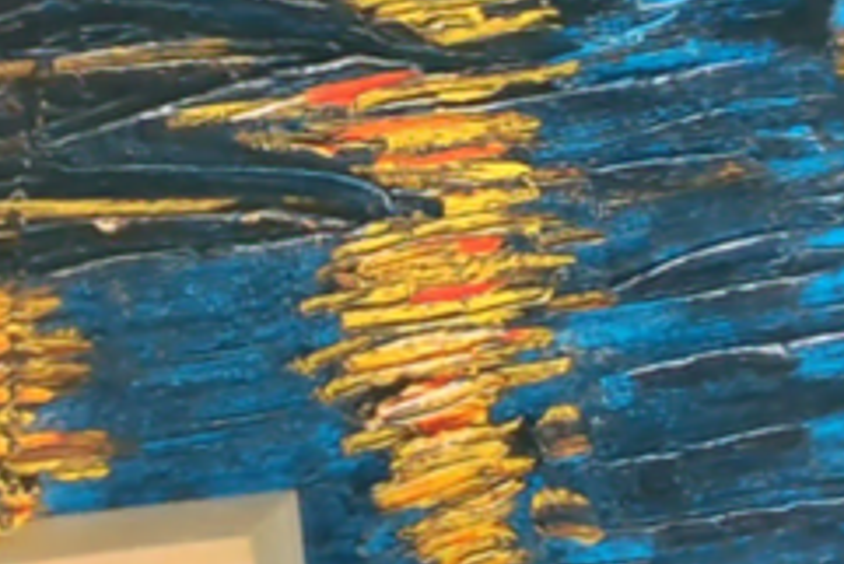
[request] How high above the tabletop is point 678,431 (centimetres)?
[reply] 0.0 centimeters
